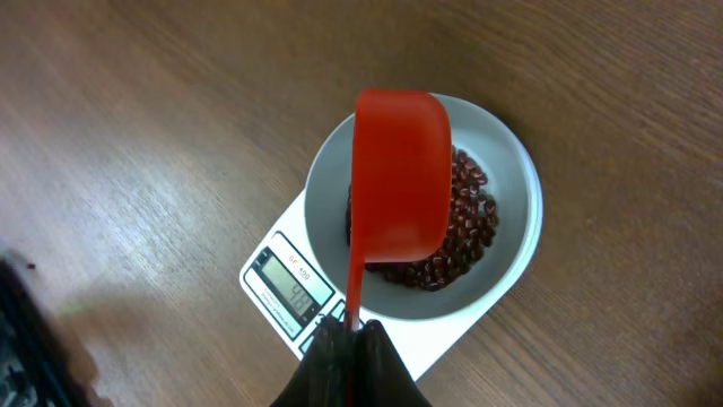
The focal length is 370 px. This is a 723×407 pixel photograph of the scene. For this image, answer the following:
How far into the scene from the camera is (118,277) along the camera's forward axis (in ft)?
1.211

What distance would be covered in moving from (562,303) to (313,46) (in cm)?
28.1

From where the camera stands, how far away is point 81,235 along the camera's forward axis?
0.394 metres

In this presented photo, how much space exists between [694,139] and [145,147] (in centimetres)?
45.6

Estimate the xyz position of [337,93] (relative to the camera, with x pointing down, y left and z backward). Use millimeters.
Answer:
(-93, 18, -311)

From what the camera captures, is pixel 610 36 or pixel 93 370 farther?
pixel 93 370

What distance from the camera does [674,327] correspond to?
217mm

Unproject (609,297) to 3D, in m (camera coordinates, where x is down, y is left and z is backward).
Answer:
(0.060, -0.159, -0.229)

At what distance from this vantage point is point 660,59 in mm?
236

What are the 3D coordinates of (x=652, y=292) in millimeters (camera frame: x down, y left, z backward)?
(55, -180, -223)

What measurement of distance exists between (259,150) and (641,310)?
0.305 meters

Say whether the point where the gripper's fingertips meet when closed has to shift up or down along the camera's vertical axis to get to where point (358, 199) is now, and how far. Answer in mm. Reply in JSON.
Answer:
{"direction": "up", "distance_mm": 36}

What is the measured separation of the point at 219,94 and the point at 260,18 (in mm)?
82

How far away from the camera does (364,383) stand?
71 millimetres

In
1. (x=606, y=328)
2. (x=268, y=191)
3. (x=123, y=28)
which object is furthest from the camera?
(x=123, y=28)

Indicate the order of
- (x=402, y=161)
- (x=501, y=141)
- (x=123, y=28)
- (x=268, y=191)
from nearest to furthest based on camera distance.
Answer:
(x=402, y=161), (x=501, y=141), (x=268, y=191), (x=123, y=28)

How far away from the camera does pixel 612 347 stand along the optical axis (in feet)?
0.740

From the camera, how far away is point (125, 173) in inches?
15.05

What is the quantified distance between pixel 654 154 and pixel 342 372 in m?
0.256

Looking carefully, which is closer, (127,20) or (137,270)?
(137,270)

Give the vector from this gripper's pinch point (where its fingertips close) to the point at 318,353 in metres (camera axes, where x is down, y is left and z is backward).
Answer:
(-0.005, 0.008, 0.022)

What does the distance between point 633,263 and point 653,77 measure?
122 mm

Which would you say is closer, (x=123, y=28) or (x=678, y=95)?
(x=678, y=95)

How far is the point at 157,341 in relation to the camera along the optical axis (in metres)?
0.344

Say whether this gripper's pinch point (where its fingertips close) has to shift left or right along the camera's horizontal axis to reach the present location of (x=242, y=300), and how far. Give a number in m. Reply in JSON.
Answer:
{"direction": "left", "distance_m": 0.100}

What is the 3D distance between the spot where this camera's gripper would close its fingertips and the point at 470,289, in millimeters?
117

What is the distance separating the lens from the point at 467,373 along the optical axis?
0.251 metres
